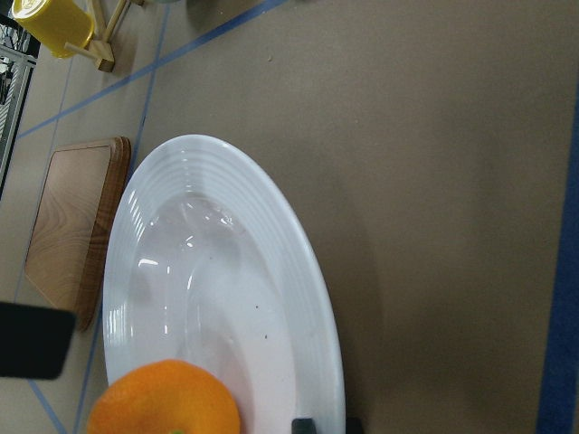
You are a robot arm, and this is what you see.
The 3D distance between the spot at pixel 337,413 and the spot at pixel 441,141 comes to 0.118 metres.
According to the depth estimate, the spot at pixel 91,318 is 0.434 metres from the camera.
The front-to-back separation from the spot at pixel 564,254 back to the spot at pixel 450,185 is 0.035 metres.
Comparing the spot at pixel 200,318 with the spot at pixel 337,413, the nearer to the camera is the spot at pixel 337,413.
